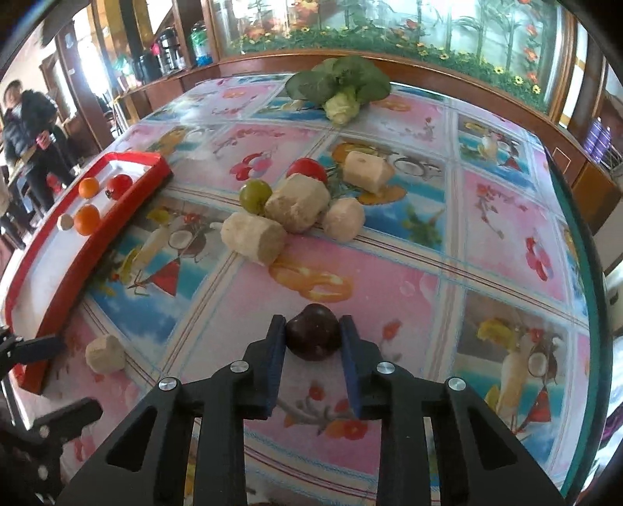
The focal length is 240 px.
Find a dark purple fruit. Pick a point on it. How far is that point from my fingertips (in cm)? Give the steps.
Where the fingertips would meet: at (311, 325), depth ≈ 12.9 cm
Dark purple fruit: at (312, 337), depth ≈ 10.6 cm
Ahead = object depth - fingertip depth = 10.6 - 12.9 = -2.3 cm
Right of the fingertips ≈ 0.0 cm
Down from the fingertips ≈ -0.1 cm
Total distance = √(ahead² + right² + down²) = √((-2.3)² + 0.0² + (-0.1)²) = 2.3 cm
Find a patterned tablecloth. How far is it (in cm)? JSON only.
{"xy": [506, 218], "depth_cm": 16.6}
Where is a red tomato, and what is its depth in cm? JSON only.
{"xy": [307, 169], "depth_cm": 15.8}
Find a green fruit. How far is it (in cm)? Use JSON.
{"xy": [255, 195], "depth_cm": 16.1}
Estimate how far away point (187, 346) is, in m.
0.12
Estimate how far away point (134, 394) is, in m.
0.10
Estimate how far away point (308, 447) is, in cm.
9.4
